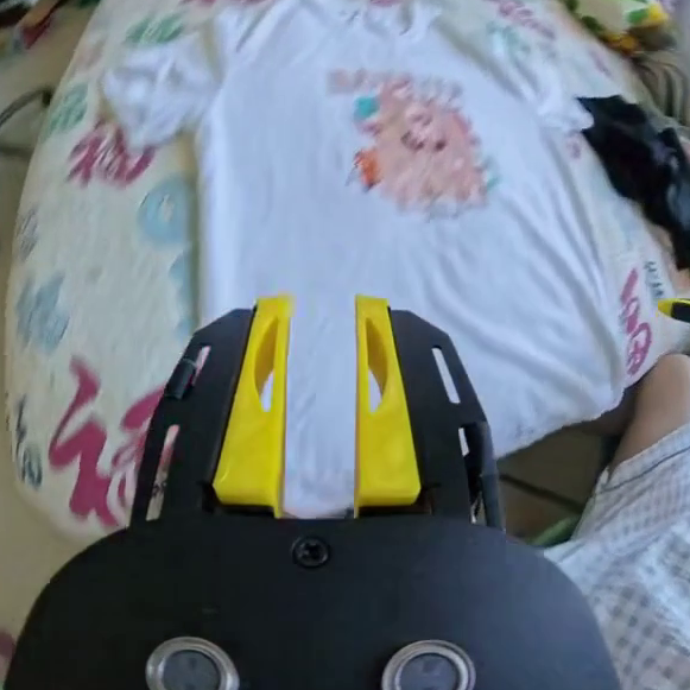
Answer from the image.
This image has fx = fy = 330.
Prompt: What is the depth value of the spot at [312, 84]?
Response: 359 millimeters from the camera.

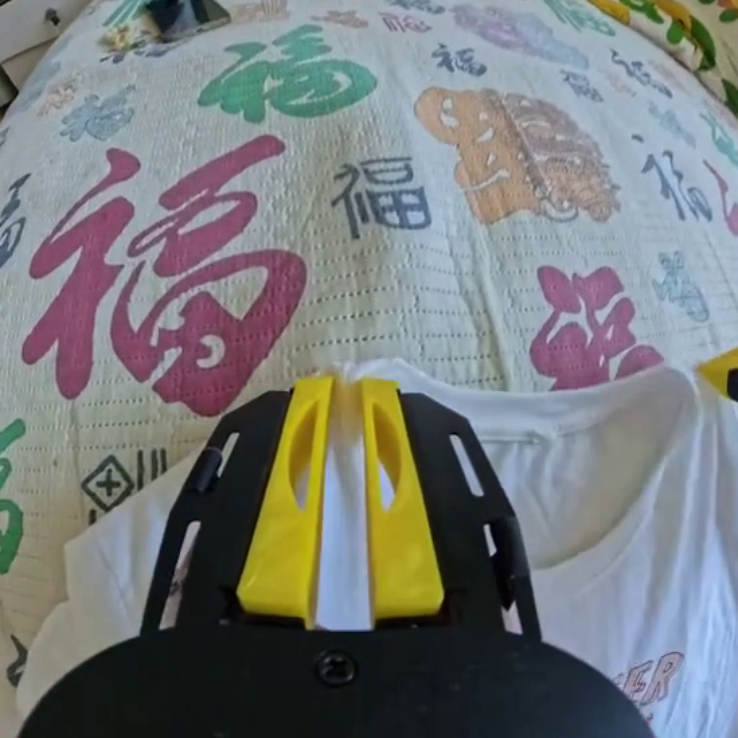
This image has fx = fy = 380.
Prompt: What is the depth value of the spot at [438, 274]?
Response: 238 millimeters from the camera.

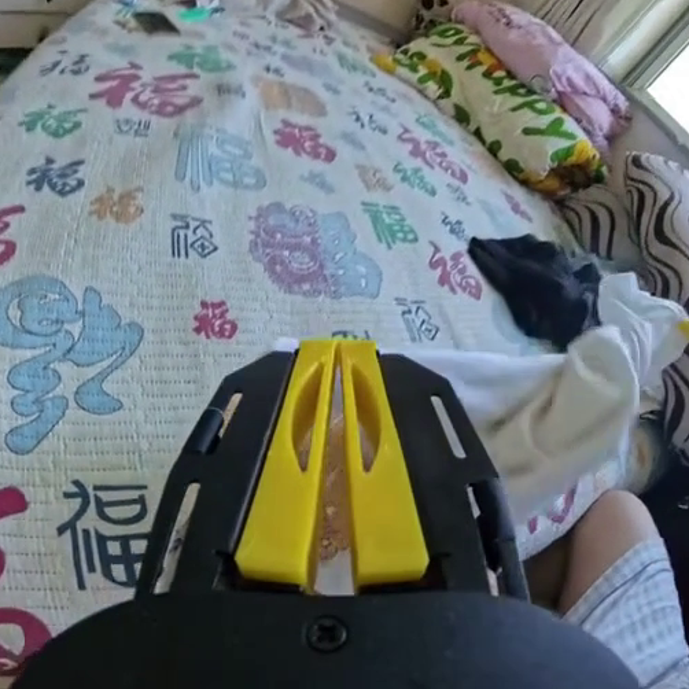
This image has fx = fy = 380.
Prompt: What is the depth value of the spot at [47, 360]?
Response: 297 millimeters from the camera.

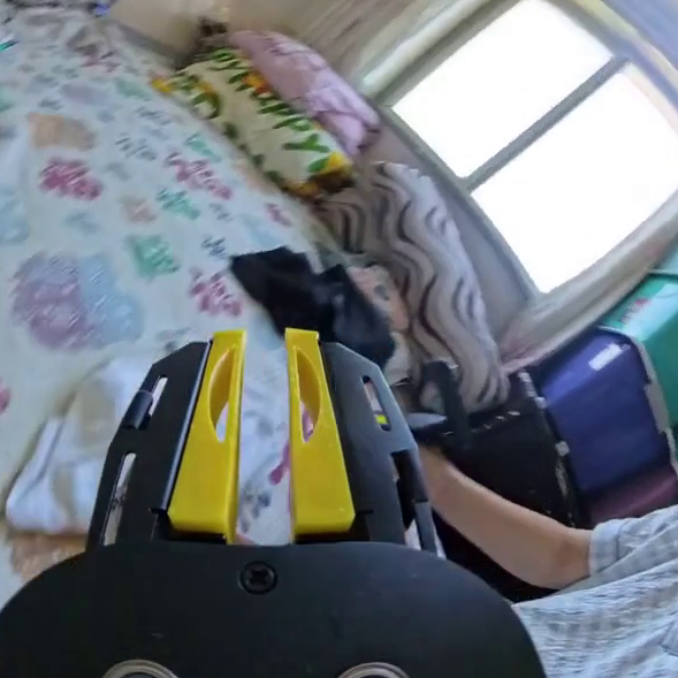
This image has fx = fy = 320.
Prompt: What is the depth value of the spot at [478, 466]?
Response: 982 millimeters from the camera.

